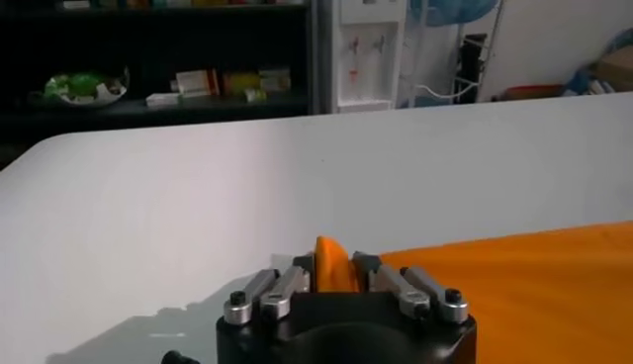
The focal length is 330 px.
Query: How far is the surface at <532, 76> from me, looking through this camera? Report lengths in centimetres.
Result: Close to 185.9 centimetres.
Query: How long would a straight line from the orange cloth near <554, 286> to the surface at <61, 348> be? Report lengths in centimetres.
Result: approx 30.2 centimetres
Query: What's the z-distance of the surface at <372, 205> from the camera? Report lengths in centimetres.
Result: That's 28.6 centimetres.
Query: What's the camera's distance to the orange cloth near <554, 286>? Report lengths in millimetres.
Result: Maybe 211 millimetres.
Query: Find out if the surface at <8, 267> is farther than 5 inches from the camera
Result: Yep.
